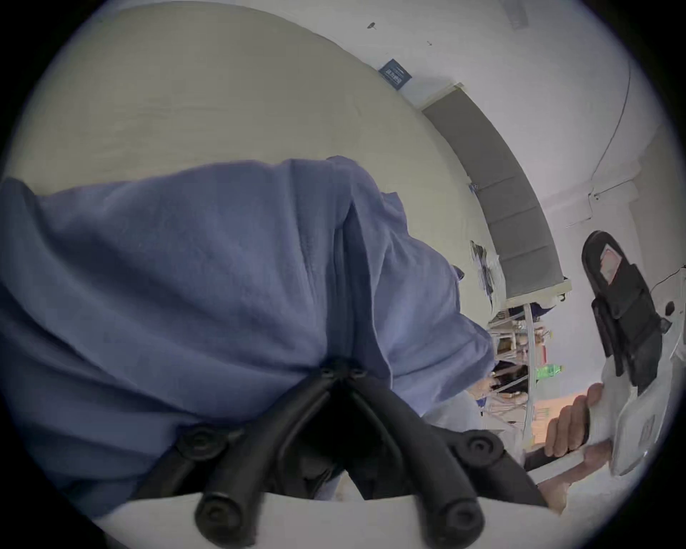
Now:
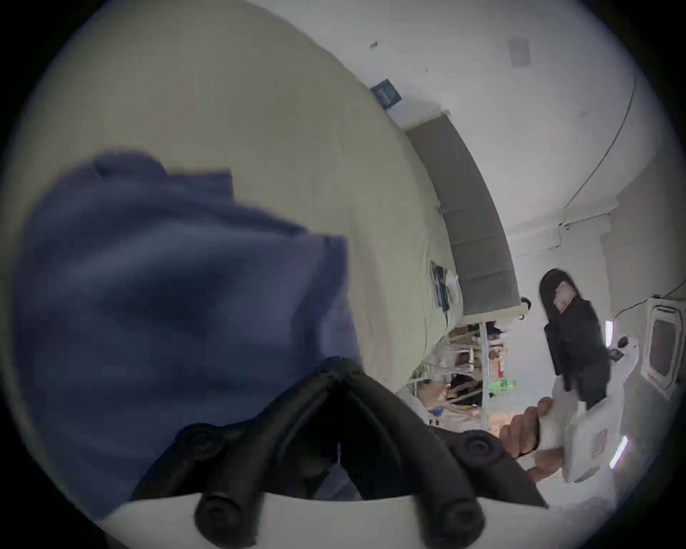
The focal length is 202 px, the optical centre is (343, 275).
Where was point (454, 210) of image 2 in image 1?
[486, 185]
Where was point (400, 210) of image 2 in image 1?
[432, 189]
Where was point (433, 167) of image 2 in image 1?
[457, 143]
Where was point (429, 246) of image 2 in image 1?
[466, 226]
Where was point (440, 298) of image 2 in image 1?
[482, 280]
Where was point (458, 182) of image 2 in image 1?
[485, 156]
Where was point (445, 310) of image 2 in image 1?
[489, 293]
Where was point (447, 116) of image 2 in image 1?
[461, 89]
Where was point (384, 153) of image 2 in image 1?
[405, 131]
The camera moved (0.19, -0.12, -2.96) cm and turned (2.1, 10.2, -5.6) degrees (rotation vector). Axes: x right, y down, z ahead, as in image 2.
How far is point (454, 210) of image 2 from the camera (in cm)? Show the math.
Match in image 1: (486, 185)
Lens distortion: too large to triangulate
Depth by eye ≈ 83.4 cm
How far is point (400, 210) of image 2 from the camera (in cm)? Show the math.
Match in image 1: (432, 189)
Lens distortion: too large to triangulate
Depth by eye ≈ 42.9 cm
